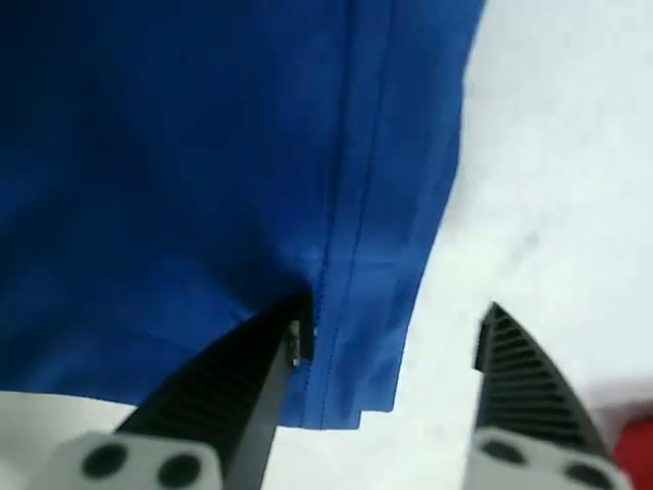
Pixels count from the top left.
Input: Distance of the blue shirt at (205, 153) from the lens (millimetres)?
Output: 125 mm
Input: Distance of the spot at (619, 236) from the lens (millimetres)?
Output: 132 mm
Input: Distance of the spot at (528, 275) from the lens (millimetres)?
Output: 142 mm
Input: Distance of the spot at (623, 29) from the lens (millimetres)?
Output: 107 mm
